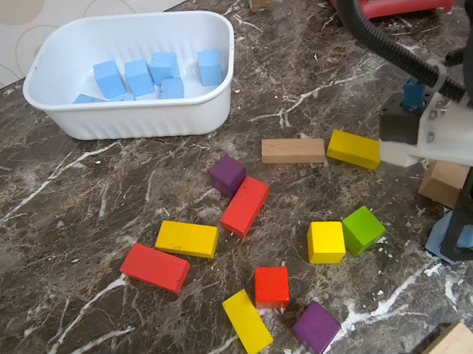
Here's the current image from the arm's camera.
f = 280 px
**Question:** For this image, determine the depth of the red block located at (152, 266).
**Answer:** 10.6 inches

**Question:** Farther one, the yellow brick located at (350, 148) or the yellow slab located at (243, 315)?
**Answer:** The yellow brick

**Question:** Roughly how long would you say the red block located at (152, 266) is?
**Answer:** 2.5 inches

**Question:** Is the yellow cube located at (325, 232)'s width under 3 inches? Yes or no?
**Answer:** Yes

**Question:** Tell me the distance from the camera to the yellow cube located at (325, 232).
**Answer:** 10.4 inches

